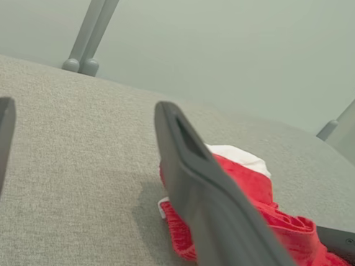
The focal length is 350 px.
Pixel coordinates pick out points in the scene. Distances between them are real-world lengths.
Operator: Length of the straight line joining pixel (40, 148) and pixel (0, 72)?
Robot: 12.8 centimeters
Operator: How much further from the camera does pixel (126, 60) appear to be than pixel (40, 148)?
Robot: 51.7 centimeters
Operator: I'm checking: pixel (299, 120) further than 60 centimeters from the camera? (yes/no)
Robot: yes
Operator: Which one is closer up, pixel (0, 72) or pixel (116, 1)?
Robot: pixel (0, 72)
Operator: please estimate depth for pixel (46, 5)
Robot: 63.7 centimeters
